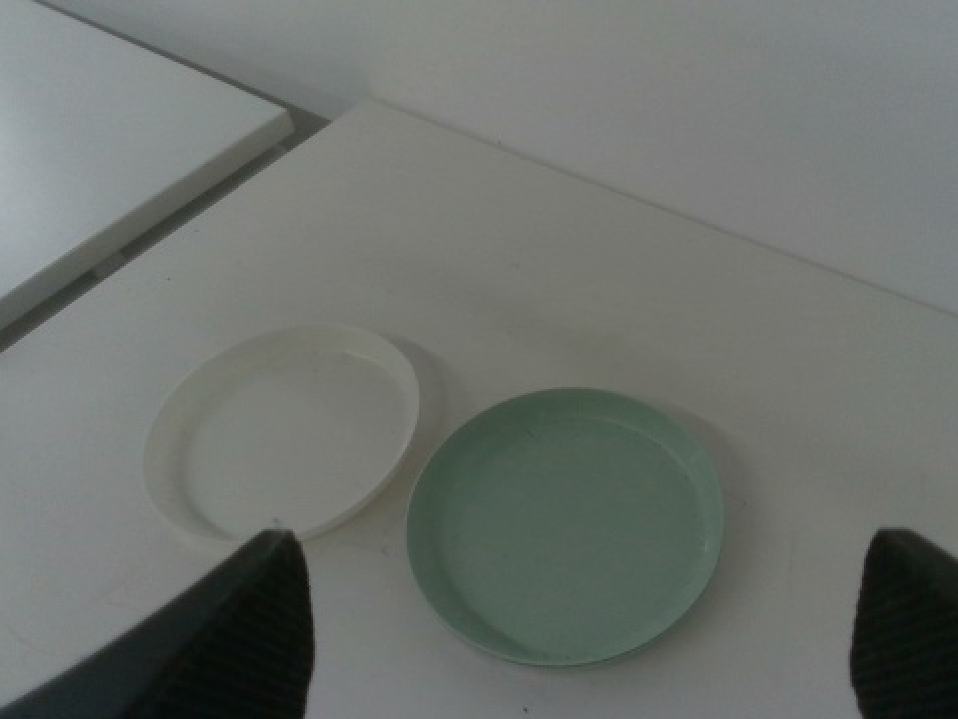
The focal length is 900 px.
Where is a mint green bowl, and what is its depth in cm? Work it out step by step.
Pixel: (565, 510)
Edges: (408, 528), (723, 528)
Span in the image = 723 - 408 = 315 px
Physical span ≈ 18.5 cm
Distance from the camera = focal length * physical span / span in the image = 900 * 18.5 / 315 = 52.9 cm
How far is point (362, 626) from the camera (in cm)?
51.5
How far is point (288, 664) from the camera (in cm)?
10.9
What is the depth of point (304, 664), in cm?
11.4
